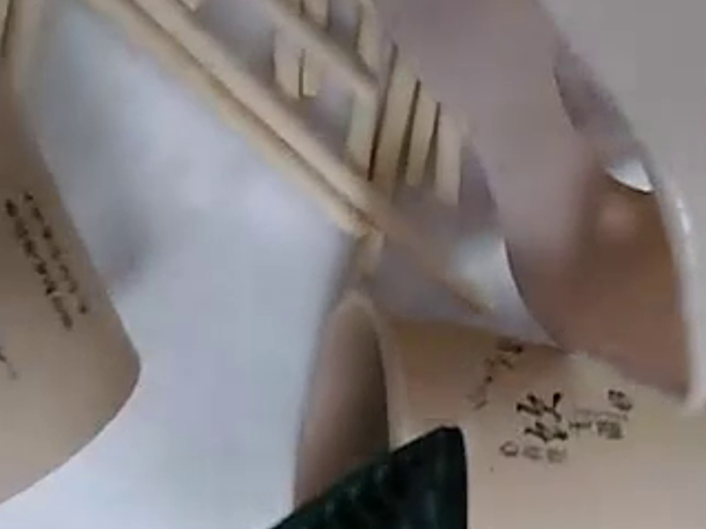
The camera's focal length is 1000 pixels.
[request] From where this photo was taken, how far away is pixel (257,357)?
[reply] 0.22 meters
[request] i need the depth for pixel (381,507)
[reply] 0.11 meters
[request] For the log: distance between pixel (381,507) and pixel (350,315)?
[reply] 0.09 meters
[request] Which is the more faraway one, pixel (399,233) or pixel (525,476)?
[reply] pixel (399,233)
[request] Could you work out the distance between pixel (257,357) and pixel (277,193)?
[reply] 0.04 meters
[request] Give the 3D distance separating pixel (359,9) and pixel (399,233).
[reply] 0.05 meters
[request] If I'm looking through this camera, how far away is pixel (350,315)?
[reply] 0.20 meters
